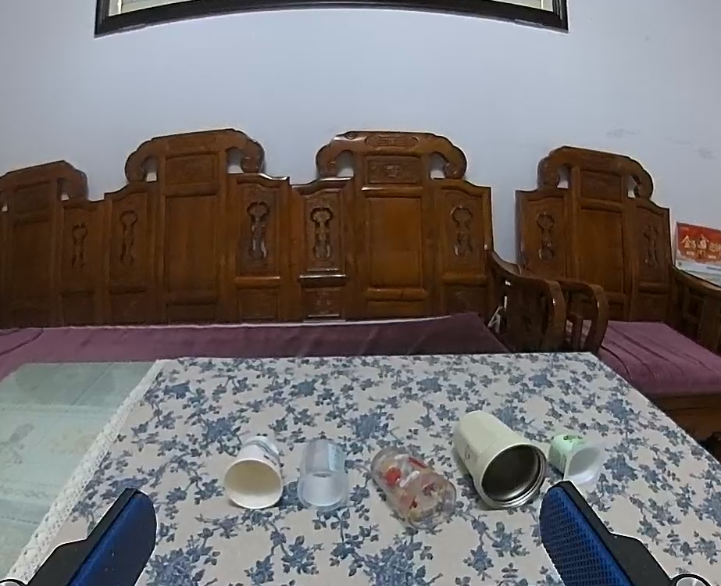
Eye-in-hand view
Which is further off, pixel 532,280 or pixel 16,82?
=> The more distant is pixel 16,82.
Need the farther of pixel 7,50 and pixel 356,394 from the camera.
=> That's pixel 7,50.
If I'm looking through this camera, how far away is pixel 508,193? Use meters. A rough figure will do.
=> It's 1.7 m away.
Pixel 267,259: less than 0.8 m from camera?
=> no
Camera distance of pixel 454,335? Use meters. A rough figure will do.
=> 1.5 m from the camera.
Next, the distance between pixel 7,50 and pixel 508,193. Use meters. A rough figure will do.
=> roughly 2.2 m
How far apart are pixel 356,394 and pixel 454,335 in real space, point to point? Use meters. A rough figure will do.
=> Roughly 0.7 m.
